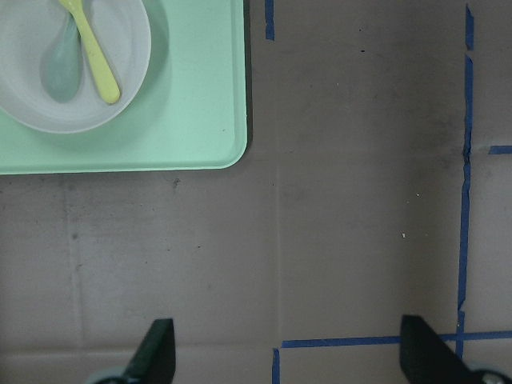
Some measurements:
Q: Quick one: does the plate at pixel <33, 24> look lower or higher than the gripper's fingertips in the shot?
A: Higher.
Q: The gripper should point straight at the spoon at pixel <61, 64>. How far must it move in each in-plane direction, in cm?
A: 23.9 centimetres left, 17.4 centimetres up.
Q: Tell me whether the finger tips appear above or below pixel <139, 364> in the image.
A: Above.
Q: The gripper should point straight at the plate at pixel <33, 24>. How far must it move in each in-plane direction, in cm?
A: 26.9 centimetres left, 21.9 centimetres up.
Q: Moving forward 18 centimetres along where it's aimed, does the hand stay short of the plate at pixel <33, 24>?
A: Yes.
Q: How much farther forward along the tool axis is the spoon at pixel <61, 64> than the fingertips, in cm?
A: 28.7 centimetres.
